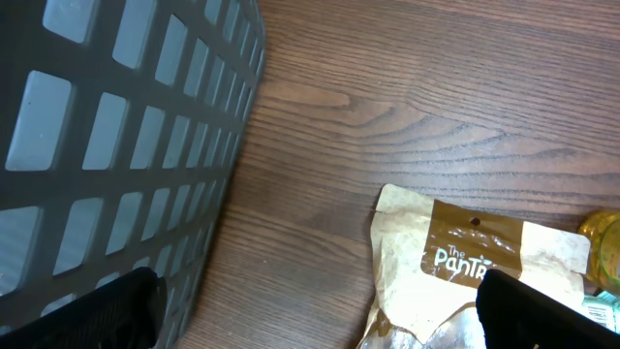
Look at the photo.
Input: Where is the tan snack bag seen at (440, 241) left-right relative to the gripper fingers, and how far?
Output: Right: 0.099 m
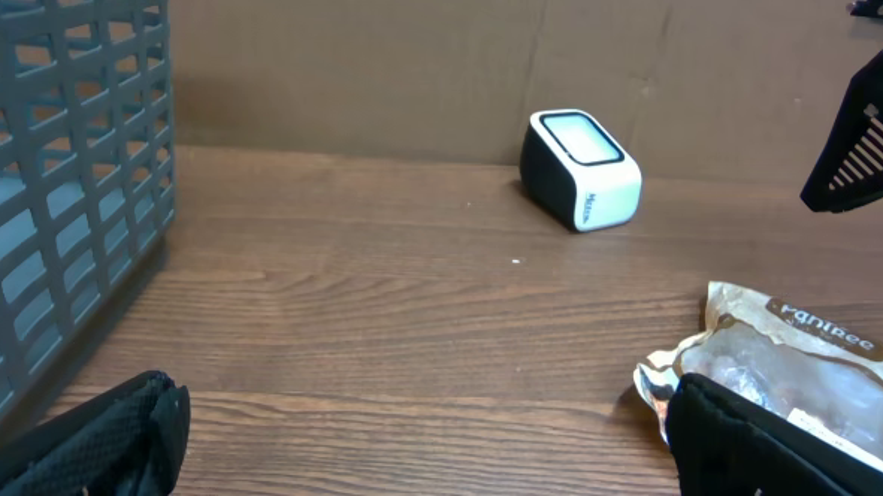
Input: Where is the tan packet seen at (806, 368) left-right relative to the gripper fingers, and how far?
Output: Right: 0.255 m
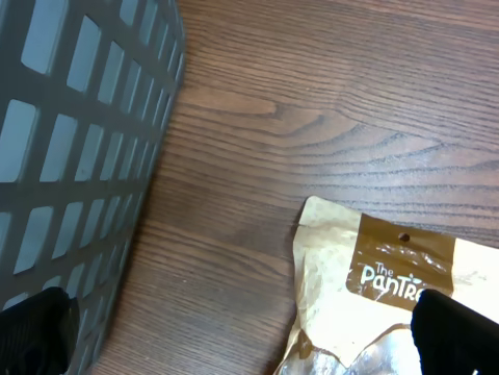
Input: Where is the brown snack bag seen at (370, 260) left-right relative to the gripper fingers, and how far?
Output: Right: 0.099 m
